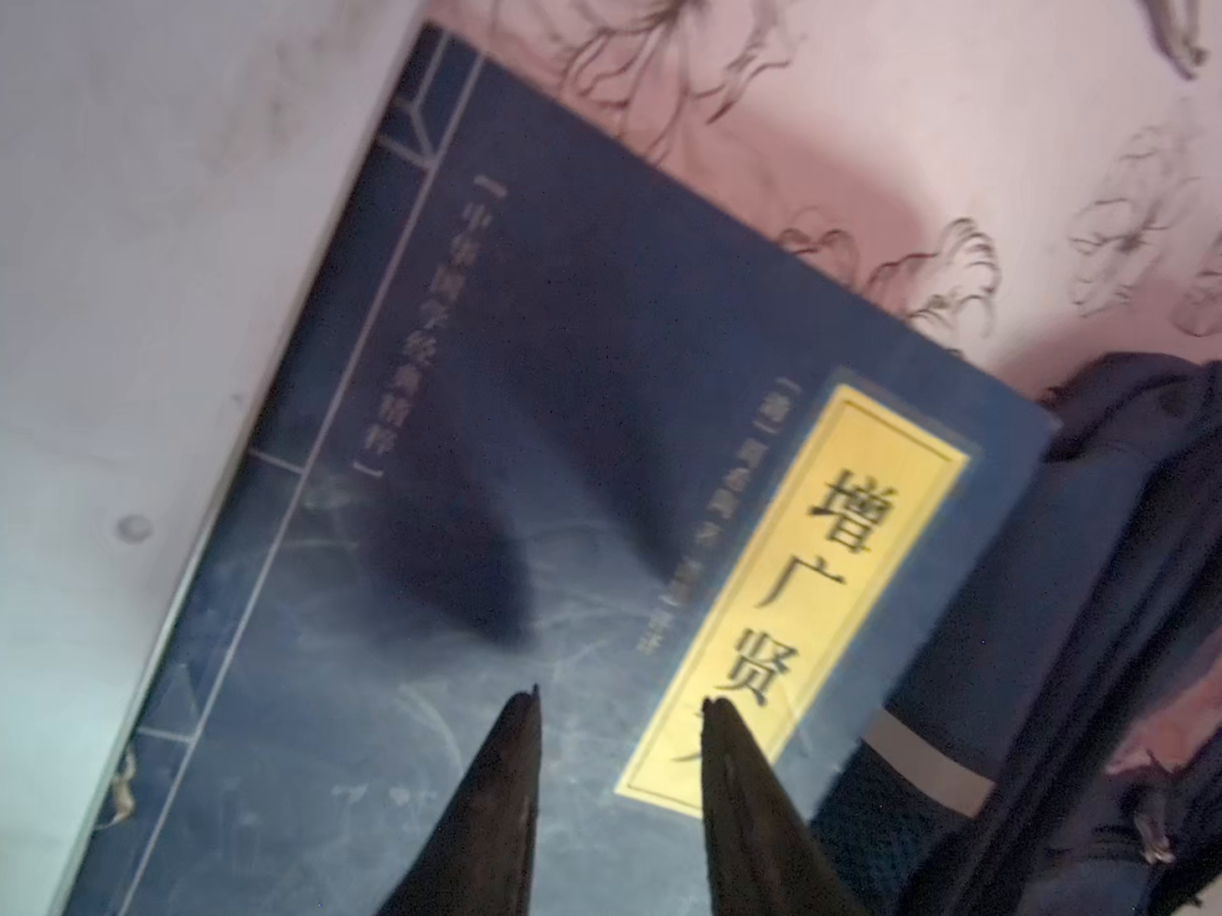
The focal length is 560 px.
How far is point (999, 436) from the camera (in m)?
0.11
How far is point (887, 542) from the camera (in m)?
0.11
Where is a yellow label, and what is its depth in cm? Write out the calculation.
Pixel: (871, 477)
Edge pixels: (673, 810), (905, 417)
Apparent size = √((905 − 673)² + (810 − 417)²) = 456 px
Actual size ≈ 9.0 cm
Distance from the camera = focal length × actual size ÷ apparent size = 560 × 9.0 ÷ 456 = 11.1 cm
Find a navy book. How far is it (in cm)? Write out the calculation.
Pixel: (614, 470)
Edge pixels: (240, 469), (859, 736)
Apparent size = √((859 − 240)² + (736 − 469)²) = 674 px
Actual size ≈ 13.1 cm
Distance from the camera = focal length × actual size ÷ apparent size = 560 × 13.1 ÷ 674 = 10.9 cm
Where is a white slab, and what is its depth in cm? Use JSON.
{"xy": [117, 90], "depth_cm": 7.4}
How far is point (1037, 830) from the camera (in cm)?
17.0
